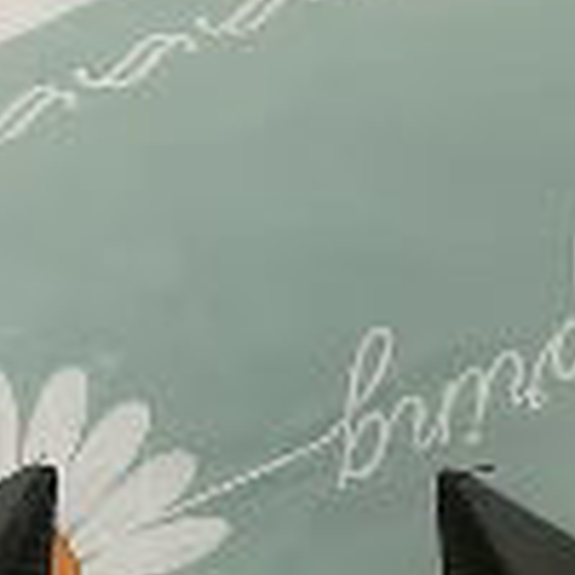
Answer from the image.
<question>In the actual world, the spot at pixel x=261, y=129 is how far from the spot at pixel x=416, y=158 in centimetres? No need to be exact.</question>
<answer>about 4cm</answer>
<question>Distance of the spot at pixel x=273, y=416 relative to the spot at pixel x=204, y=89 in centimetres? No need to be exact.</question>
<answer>about 9cm</answer>
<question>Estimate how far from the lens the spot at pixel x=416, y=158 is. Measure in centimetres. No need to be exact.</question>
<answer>about 37cm</answer>
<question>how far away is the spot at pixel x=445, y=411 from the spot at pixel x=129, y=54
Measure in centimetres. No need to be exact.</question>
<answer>about 13cm</answer>
